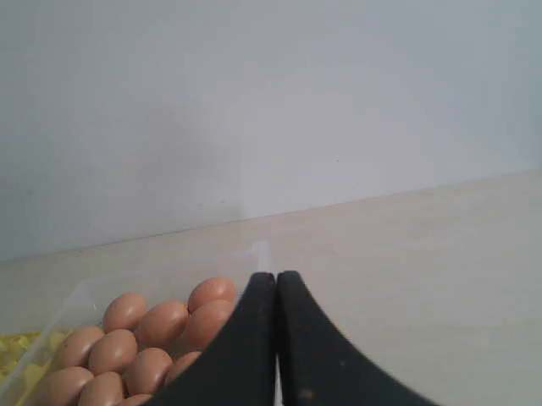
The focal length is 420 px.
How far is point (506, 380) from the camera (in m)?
0.35
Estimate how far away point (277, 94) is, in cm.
63.6
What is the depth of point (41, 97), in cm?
64.1
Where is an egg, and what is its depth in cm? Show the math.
Position in the image: (162, 320)
Opposite edges: (149, 309), (172, 339)
Size in the image = sqrt((172 - 149)^2 + (339 - 309)^2) = 38 px
Physical size: about 4.0 cm
Depth = focal length * physical size / size in the image = 420 * 4.0 / 38 = 44.2 cm
